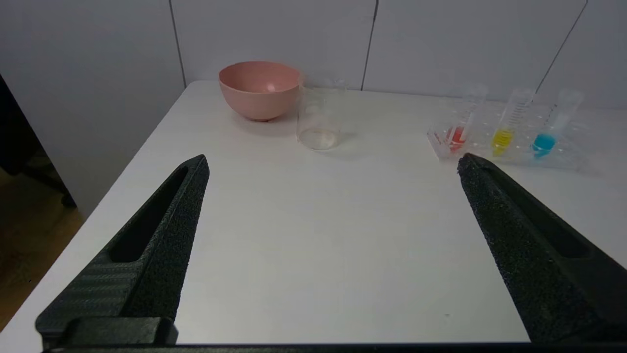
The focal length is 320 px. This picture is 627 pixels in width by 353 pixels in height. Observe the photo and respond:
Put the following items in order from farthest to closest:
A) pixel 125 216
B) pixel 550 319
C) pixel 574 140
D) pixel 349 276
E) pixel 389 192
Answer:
1. pixel 574 140
2. pixel 389 192
3. pixel 125 216
4. pixel 349 276
5. pixel 550 319

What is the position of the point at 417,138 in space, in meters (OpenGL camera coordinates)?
(0.190, 0.064, -0.558)

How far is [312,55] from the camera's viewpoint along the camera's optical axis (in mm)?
677

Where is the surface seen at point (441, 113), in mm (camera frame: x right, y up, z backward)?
(259, 119, -624)

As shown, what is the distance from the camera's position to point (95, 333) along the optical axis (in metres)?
0.058

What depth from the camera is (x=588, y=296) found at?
0.064m

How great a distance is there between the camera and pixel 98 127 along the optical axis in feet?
2.643

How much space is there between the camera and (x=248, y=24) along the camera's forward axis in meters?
0.633

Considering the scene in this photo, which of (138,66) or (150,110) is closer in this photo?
(138,66)

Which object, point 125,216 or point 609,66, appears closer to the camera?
point 125,216

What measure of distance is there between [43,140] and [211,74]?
527mm

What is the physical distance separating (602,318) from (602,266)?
0.014 meters

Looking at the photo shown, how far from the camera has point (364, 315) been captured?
1.038ft

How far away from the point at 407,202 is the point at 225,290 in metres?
0.264

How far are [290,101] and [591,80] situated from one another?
682mm

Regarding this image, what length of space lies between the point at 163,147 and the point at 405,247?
0.390 metres

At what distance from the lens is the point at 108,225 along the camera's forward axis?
38.0cm

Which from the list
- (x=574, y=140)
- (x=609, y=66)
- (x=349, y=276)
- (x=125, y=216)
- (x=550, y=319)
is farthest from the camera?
(x=609, y=66)

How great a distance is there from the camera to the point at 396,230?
1.319 feet

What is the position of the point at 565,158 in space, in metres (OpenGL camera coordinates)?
(0.435, 0.027, -0.534)

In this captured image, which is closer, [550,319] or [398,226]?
[550,319]

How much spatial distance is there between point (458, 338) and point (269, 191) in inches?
10.92

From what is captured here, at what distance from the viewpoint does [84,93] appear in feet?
2.424
